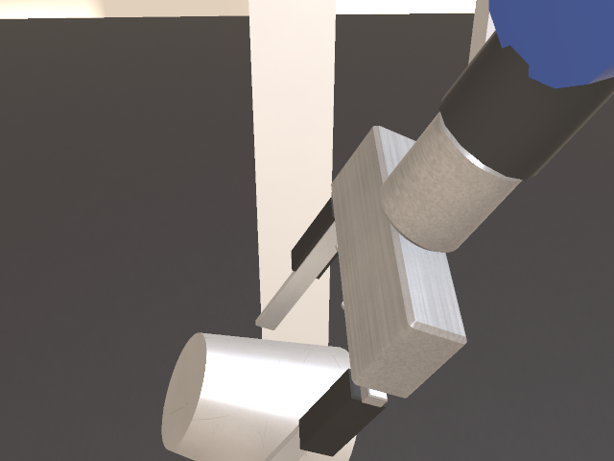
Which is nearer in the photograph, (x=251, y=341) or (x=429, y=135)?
(x=429, y=135)

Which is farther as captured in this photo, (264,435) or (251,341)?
(251,341)

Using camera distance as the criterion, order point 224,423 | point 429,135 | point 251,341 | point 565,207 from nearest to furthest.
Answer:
point 429,135 → point 224,423 → point 251,341 → point 565,207

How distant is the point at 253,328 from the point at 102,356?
1.263 ft

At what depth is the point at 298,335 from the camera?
3.591 feet

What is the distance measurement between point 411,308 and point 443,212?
0.128 feet

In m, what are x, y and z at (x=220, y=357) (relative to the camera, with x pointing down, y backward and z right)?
(0.063, -0.375, -0.043)

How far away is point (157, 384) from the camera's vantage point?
180.5 cm

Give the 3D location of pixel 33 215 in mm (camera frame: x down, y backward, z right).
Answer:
(-48, -2444, -881)

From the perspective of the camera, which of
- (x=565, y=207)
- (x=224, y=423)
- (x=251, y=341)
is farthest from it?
(x=565, y=207)

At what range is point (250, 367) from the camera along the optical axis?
37.7 centimetres

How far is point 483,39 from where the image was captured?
9.459 feet

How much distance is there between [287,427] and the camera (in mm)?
372

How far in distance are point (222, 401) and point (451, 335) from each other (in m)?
0.138

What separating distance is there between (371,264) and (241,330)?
66.66 inches

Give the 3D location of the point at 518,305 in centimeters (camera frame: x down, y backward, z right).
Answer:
(20.4, -205.8, 57.3)

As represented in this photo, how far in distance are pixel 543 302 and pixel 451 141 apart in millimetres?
1910

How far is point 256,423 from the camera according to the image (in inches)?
14.51

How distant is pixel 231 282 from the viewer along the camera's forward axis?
214.3cm

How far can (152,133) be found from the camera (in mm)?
2950

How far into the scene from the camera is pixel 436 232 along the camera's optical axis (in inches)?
11.38

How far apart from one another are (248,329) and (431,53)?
86.81 inches
